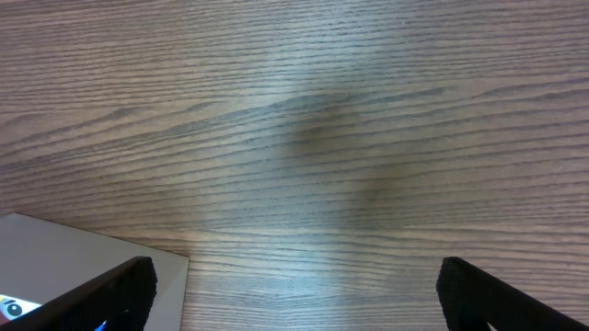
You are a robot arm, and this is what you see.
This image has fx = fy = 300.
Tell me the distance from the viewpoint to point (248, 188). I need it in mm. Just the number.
271
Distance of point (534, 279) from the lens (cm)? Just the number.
26.5
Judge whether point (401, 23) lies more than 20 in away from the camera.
Nope
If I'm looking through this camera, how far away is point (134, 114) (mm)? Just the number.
264
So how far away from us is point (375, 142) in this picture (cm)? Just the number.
24.8
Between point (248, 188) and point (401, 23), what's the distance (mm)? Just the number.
183
